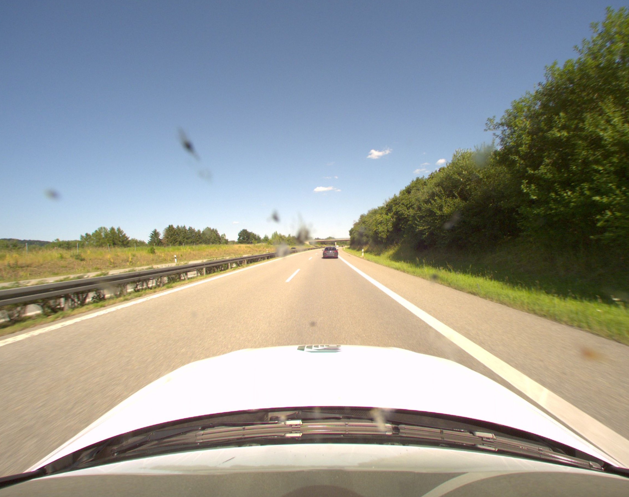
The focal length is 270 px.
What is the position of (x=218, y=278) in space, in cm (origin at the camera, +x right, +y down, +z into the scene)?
(-455, 140, 1272)

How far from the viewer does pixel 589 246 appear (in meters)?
9.92

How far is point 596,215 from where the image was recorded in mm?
8036

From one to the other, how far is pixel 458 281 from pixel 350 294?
4.44 meters

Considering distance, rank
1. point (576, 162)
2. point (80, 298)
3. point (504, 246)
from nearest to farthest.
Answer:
point (80, 298) → point (576, 162) → point (504, 246)

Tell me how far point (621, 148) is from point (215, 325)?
12.6 metres

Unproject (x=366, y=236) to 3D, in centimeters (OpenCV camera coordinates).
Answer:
(1177, -254, 6009)

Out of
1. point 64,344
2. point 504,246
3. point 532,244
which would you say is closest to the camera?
point 64,344

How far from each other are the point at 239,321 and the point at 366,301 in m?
3.38

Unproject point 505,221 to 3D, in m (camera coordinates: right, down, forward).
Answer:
(10.49, -1.44, 14.60)

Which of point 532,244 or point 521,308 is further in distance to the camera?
point 532,244

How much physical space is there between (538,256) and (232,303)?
40.4 feet

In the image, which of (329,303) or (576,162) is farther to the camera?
(576,162)

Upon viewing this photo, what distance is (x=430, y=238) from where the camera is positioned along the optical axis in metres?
21.3

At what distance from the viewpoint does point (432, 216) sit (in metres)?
18.4

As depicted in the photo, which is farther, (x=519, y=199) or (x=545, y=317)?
(x=519, y=199)

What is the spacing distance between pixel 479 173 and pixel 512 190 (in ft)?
12.8

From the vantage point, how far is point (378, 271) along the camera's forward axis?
15.1 m

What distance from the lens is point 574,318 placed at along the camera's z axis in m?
5.12

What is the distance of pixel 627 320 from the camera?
14.9 feet

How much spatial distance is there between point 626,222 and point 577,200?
1953 mm

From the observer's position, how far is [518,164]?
31.4ft

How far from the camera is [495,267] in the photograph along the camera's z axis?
13183 millimetres
